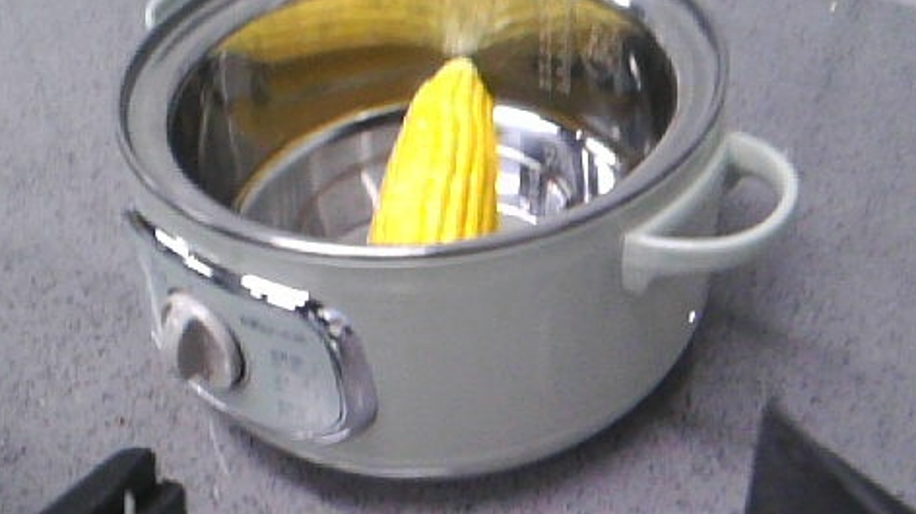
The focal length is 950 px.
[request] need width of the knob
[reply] 39 mm
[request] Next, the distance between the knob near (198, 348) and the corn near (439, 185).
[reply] 114 mm
